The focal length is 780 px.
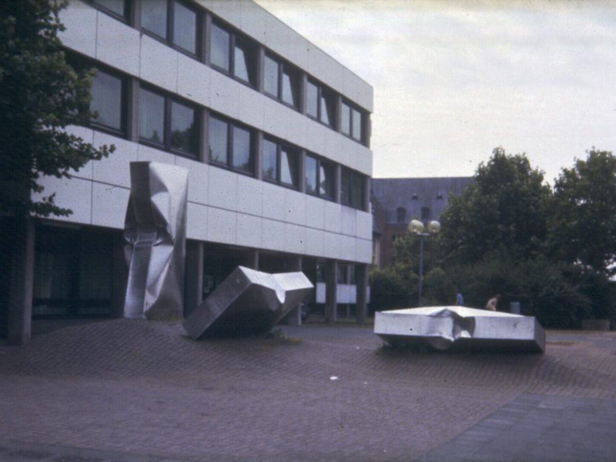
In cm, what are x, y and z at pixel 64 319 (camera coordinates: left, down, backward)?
(654, 239, -2104)

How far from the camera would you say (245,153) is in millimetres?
27103

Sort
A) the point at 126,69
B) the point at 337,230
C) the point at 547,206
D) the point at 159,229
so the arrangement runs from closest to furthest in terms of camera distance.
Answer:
the point at 159,229
the point at 126,69
the point at 337,230
the point at 547,206

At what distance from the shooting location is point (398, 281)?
56902 mm

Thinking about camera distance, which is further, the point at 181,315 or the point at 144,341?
the point at 181,315

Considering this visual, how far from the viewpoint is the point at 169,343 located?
1385 centimetres

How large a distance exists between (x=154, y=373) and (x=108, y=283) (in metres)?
10.5

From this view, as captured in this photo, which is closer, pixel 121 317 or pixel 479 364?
pixel 479 364

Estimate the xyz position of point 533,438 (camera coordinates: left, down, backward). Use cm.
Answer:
(-220, 202, -758)

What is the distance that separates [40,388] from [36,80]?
5579 millimetres

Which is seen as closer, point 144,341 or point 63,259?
point 144,341

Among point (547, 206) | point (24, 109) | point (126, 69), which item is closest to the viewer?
point (24, 109)

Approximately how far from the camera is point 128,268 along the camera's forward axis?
1657cm

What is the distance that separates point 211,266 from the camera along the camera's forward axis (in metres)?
27.9

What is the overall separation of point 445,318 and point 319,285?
21238 mm

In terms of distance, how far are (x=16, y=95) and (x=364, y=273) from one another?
86.6 feet

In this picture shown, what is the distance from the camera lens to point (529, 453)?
6754mm

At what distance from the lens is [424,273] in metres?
73.9

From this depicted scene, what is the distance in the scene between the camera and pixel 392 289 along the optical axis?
2229 inches

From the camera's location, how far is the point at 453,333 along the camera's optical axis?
14543mm

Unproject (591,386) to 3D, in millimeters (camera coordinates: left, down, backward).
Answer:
(-4528, 2483, -12391)

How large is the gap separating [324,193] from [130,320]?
1922 cm

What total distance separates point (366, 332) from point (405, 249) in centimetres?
5386
